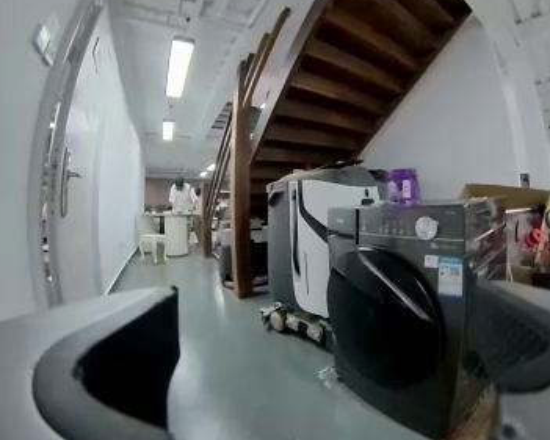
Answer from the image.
> Which is the closer of the two, the surface at (463, 110) or the surface at (416, 75)? Reply in plain English.
Between the surface at (463, 110) and the surface at (416, 75), the one that comes first in depth is the surface at (463, 110).
> Estimate the distance between the camera and the surface at (336, 302). (in m) Reply in plain English.
The distance from the camera to the surface at (336, 302) is 0.98 m.
> camera to the surface at (232, 284) distance pls
(in m) Reply in plain English.
From the viewpoint of this photo, the surface at (232, 284) is 2.51 m away.
> Work out how far the surface at (441, 317) is from the camera's viewpoint. (in m) Reply in plain English.
The surface at (441, 317) has a depth from the camera of 0.55 m.
> what is distance of the surface at (323, 110) to the camera
(in m) Reply in plain English.
The photo places the surface at (323, 110) at a depth of 1.98 m.
> Work out how far the surface at (414, 144) is from the camera's viewpoint. (in m) Reply in plain English.
The distance between the lens and the surface at (414, 144) is 1.89 m.
> Tell me how far it is between the surface at (232, 284) and the surface at (441, 317). (in m) Reply in plain English.
In the real scene, the surface at (232, 284) and the surface at (441, 317) are separated by 2.18 m, point to point.
